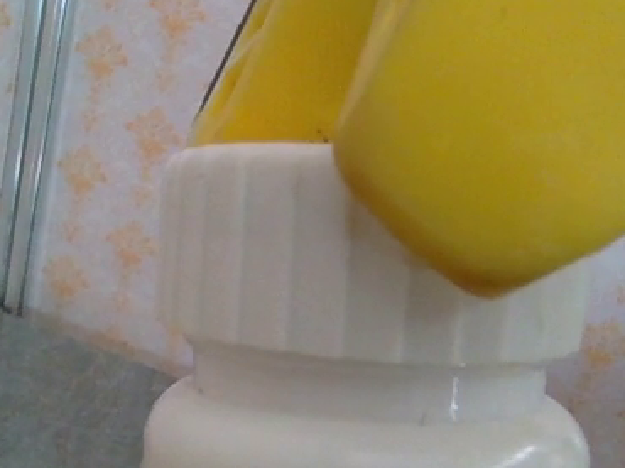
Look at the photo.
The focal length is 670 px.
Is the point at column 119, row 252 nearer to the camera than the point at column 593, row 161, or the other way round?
The point at column 593, row 161.
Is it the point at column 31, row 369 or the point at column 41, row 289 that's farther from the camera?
The point at column 41, row 289.
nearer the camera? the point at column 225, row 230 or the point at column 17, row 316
The point at column 225, row 230.
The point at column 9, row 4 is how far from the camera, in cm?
65.9 cm.
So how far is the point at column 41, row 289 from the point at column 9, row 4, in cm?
30.2 cm.
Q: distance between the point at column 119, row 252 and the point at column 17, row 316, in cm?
14.5 cm.
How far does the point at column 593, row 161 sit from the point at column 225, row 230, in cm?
2.9 cm.
